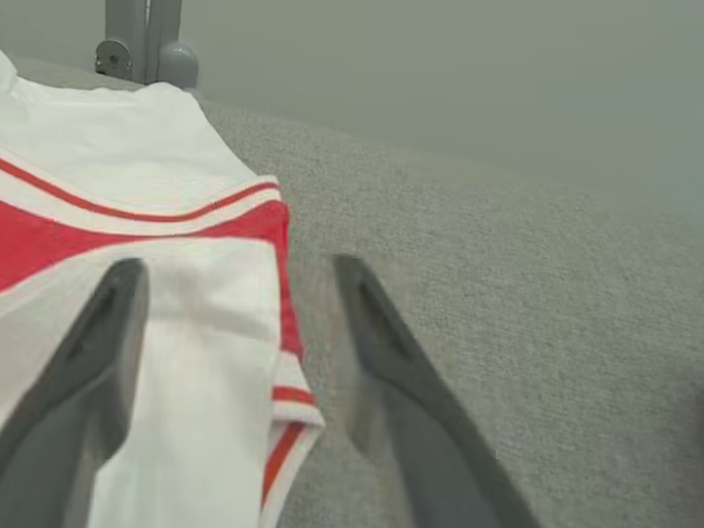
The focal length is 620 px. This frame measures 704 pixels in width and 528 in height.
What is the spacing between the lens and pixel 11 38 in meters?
0.55

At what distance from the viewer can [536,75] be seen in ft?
1.94

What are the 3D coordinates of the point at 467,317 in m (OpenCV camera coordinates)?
(0.037, 0.018, 0.222)

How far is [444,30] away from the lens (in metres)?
0.56

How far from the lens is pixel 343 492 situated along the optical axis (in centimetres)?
16.0

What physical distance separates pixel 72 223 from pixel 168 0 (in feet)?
1.45

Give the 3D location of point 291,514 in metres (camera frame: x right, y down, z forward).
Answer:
(-0.015, 0.060, 0.151)

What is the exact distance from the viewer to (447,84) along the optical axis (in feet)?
1.96

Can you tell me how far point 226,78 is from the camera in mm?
600

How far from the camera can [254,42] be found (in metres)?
0.57

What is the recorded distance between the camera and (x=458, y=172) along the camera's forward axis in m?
0.31

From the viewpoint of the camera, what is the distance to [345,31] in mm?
564

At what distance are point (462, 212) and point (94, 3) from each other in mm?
444

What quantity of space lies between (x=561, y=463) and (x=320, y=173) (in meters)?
0.14

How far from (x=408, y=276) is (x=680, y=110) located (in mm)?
485

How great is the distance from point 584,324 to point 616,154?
450mm

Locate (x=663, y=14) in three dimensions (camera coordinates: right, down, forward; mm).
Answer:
(248, -204, 552)

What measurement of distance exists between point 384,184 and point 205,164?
3.35 inches
